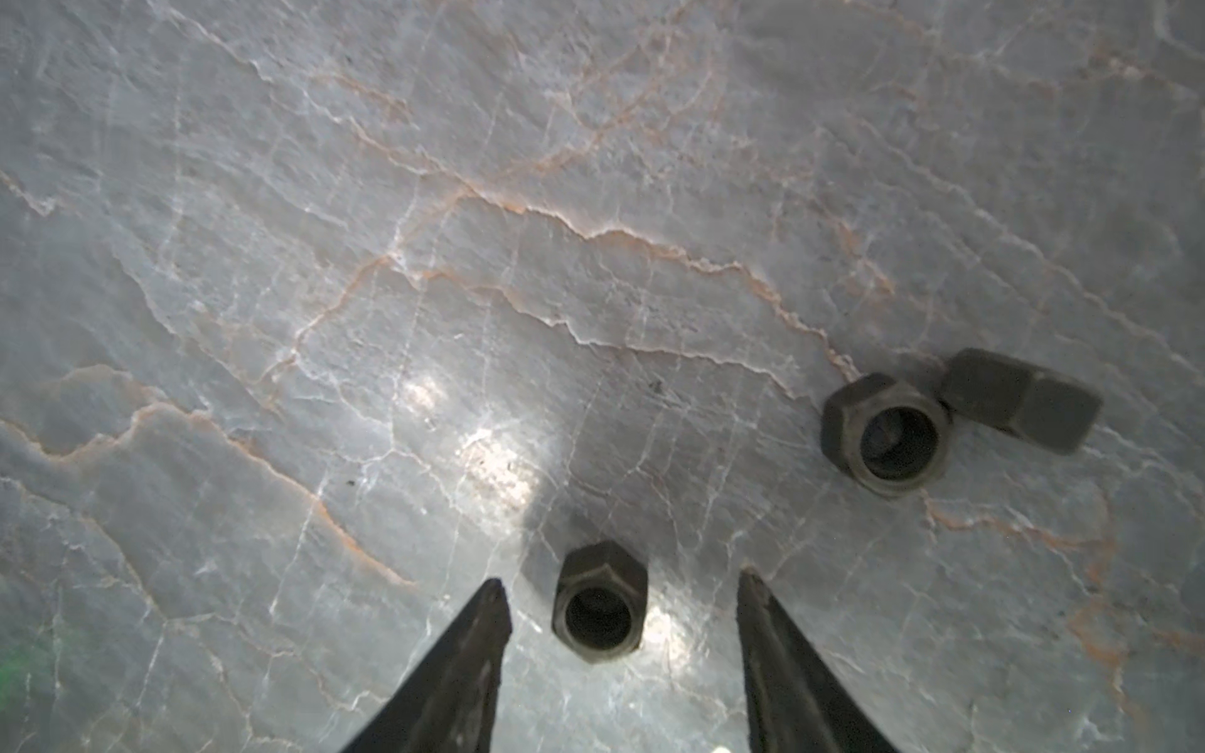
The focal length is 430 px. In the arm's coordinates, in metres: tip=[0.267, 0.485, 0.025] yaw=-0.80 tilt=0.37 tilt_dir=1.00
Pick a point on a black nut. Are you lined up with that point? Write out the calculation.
Black nut: at (600, 605)
Where the gripper would land: (632, 612)
Error right in the picture ≈ -0.008 m
Error up in the picture ≈ -0.002 m
Picture right, in the arm's axes = (cos(yaw), sin(yaw)) = (cos(-0.80), sin(-0.80)) = (0.697, -0.717)
Picture up, in the arm's axes = (-sin(yaw), cos(yaw)) = (0.717, 0.697)
Move = error right * picture right + error up * picture up = -0.008 * (0.697, -0.717) + (-0.002) * (0.717, 0.697) = (-0.007, 0.004) m
Goal = tip + move = (0.267, 0.485) + (-0.007, 0.004) = (0.260, 0.489) m
Length of the move = sqrt((-0.007)^2 + 0.004^2) = 0.008 m
Lined up (within 0.02 m)? 0.008 < 0.02, so yes
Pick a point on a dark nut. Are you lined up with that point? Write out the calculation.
Dark nut: at (1006, 393)
Where the gripper would land: (632, 612)
Error right in the picture ≈ 0.065 m
Error up in the picture ≈ 0.050 m
Picture right, in the arm's axes = (cos(yaw), sin(yaw)) = (cos(-0.80), sin(-0.80)) = (0.697, -0.717)
Picture up, in the arm's axes = (-sin(yaw), cos(yaw)) = (0.717, 0.697)
Move = error right * picture right + error up * picture up = 0.065 * (0.697, -0.717) + 0.050 * (0.717, 0.697) = (0.081, -0.012) m
Goal = tip + move = (0.267, 0.485) + (0.081, -0.012) = (0.348, 0.473) m
Length of the move = sqrt(0.081^2 + (-0.012)^2) = 0.082 m
Lined up (within 0.02 m)? 0.082 >= 0.02, so no
